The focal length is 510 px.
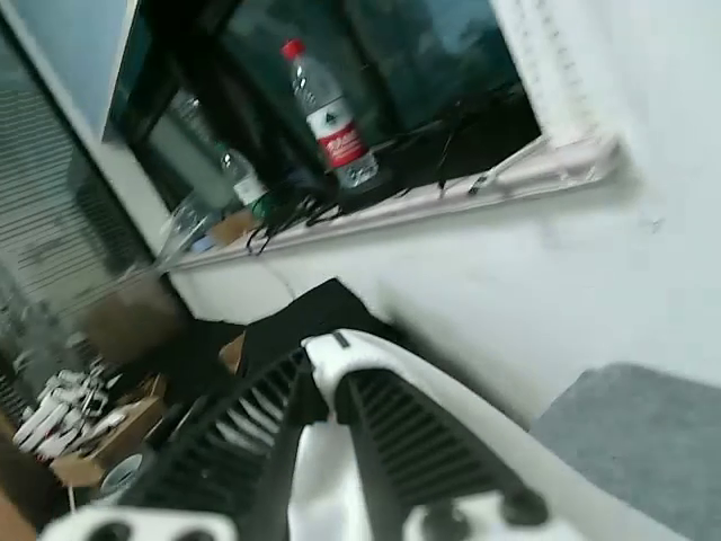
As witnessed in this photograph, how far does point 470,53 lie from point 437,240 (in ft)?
0.736

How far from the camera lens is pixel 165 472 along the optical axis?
3.37 inches

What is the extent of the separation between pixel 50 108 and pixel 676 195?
194.4cm

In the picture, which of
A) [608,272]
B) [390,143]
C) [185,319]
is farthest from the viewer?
[185,319]

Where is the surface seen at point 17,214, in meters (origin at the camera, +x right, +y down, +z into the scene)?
(-1.160, -0.190, 1.730)

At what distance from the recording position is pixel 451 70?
61.3cm

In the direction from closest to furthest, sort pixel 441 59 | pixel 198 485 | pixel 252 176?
pixel 198 485 < pixel 441 59 < pixel 252 176

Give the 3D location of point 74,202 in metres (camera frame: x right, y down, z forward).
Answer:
(-1.006, -0.242, 1.808)

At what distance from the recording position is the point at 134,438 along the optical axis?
128.0cm

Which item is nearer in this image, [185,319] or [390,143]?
[390,143]

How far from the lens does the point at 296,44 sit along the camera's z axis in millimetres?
689

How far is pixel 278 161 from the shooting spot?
1044 millimetres

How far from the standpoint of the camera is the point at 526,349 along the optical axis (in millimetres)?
665

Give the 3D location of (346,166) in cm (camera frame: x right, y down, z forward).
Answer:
(-1.9, -15.1, 73.4)

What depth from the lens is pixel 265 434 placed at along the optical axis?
10.0 centimetres

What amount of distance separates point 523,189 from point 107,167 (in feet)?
5.480

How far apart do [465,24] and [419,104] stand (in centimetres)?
13.1

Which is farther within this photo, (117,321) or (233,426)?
(117,321)

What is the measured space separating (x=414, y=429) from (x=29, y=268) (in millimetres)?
2018

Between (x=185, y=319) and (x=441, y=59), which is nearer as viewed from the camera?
(x=441, y=59)

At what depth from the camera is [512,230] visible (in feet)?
1.848

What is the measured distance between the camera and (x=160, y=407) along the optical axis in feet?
4.426

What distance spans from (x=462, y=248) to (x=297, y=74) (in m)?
0.327
